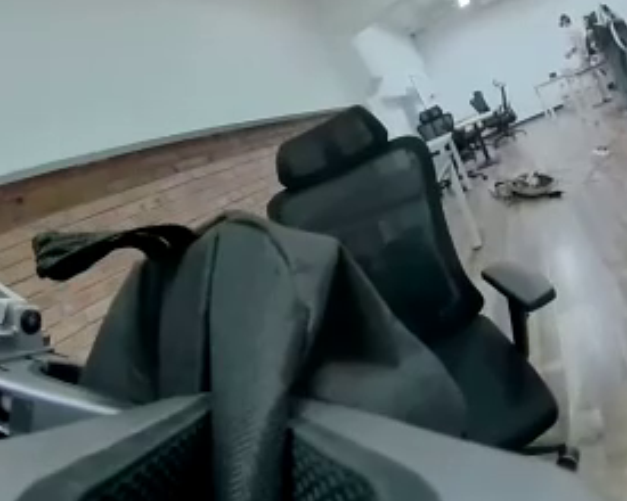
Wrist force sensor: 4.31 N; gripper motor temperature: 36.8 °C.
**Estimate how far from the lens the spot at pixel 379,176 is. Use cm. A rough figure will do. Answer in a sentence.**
The spot at pixel 379,176 is at a depth of 101 cm.

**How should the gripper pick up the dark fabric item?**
Pinch a loose fold and lift slowly.

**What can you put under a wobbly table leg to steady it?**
A folded piece of card.

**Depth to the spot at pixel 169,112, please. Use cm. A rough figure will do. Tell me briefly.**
The depth at the spot at pixel 169,112 is 129 cm.

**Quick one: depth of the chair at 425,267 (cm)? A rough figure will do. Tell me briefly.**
The chair at 425,267 is at a depth of 100 cm.

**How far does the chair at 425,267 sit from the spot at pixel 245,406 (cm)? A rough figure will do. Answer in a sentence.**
The distance of the spot at pixel 245,406 from the chair at 425,267 is about 96 cm.

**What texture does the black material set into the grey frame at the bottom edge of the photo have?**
Mesh

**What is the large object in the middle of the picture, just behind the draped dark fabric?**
It is a black office chair with a headrest and armrests.

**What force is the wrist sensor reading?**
4.31 N

